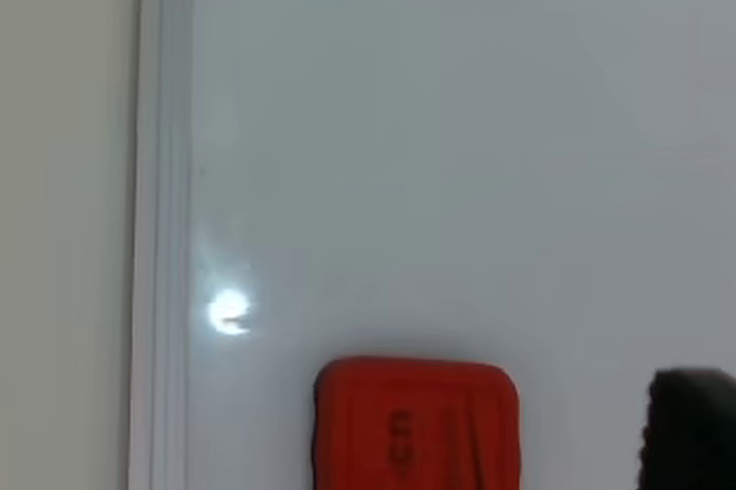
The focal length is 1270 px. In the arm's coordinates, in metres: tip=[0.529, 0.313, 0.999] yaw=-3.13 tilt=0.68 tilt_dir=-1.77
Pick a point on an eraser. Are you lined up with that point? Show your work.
Eraser: at (413, 478)
Going straight down, the gripper lands at: (53, 440)
Offset right in the picture: about 0.098 m
Offset up in the picture: about -0.011 m
Picture right, in the arm's axes = (cos(yaw), sin(yaw)) = (cos(-3.13), sin(-3.13)) = (-1.000, -0.012)
Picture up, in the arm's axes = (-sin(yaw), cos(yaw)) = (0.012, -1.000)
Move = offset right * picture right + offset up * picture up = 0.098 * (-1.000, -0.012) + (-0.011) * (0.012, -1.000) = (-0.098, 0.010) m
New position = tip + move = (0.529, 0.313) + (-0.098, 0.010) = (0.431, 0.323) m
Distance to move = sqrt((-0.098)^2 + 0.010^2) = 0.099 m
Lined up (within 0.02 m)? 0.099 >= 0.02, so no
